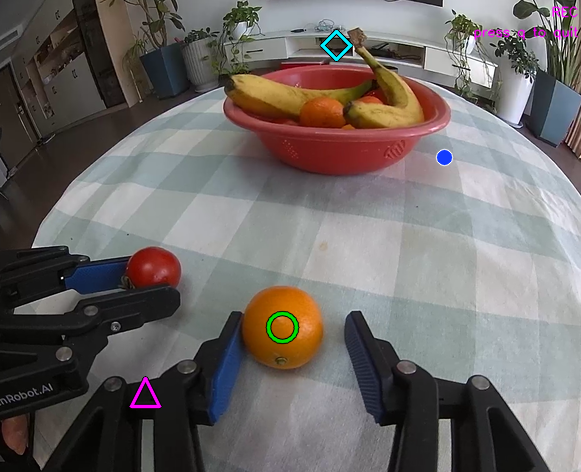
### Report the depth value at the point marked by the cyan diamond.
1.668 metres

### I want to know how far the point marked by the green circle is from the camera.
0.098 metres

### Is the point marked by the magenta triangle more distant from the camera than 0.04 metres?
Yes

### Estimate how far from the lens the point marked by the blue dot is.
0.209 metres

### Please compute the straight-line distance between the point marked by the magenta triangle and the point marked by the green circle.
0.058 metres

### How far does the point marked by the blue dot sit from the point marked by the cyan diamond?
2.079 metres

